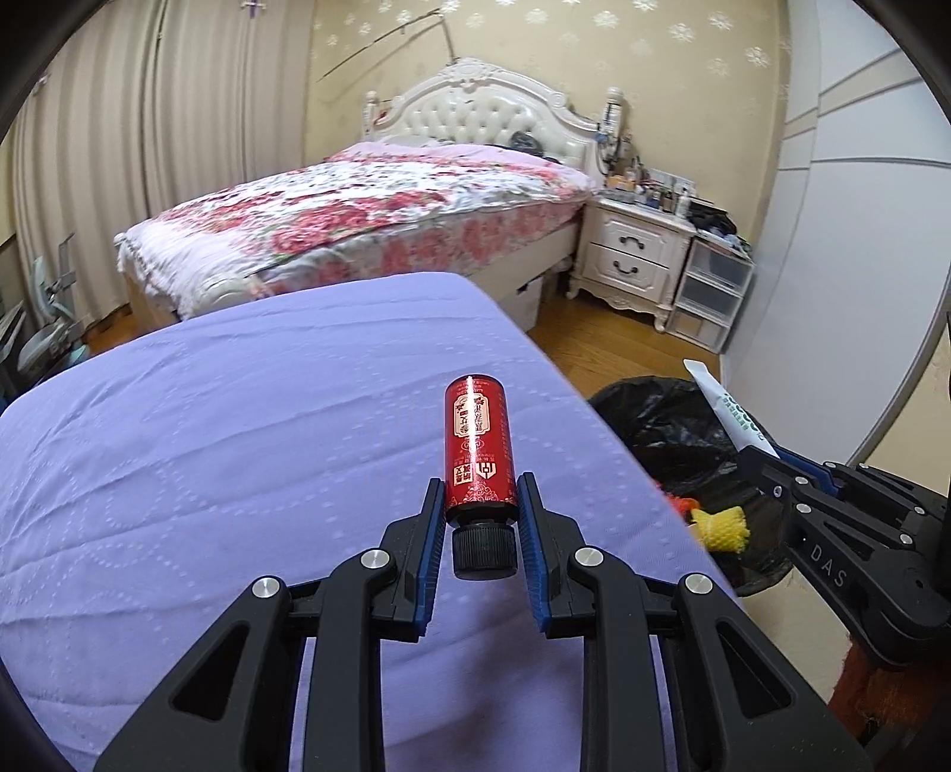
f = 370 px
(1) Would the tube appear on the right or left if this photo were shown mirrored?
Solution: Left.
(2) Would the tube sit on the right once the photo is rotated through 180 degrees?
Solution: No.
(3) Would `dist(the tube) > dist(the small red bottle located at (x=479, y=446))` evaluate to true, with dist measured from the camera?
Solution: Yes.
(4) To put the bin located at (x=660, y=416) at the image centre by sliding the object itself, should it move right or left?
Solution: Left.
